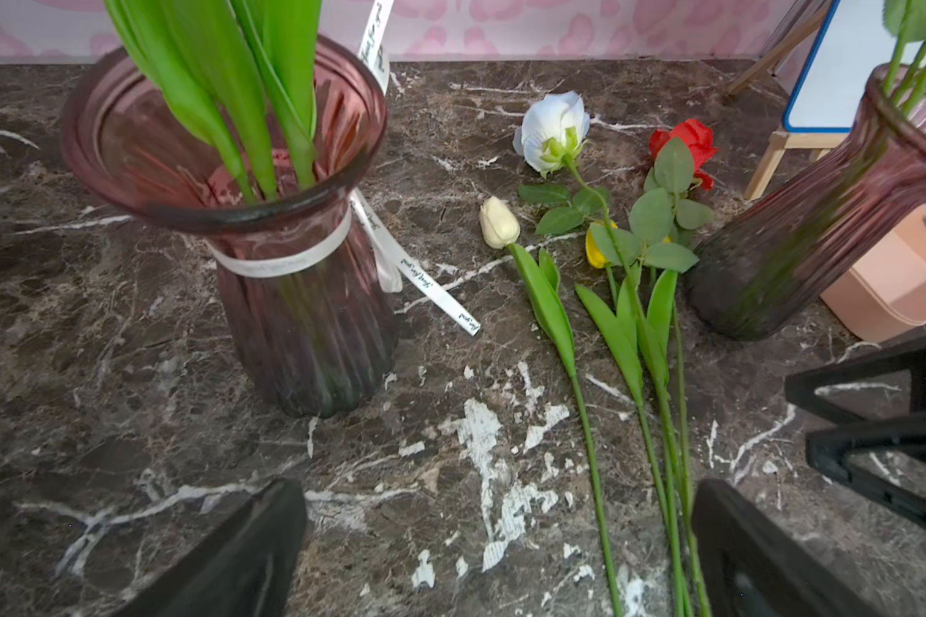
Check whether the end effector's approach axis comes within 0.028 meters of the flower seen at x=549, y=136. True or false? False.
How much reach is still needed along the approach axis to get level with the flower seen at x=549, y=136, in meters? 0.358 meters.
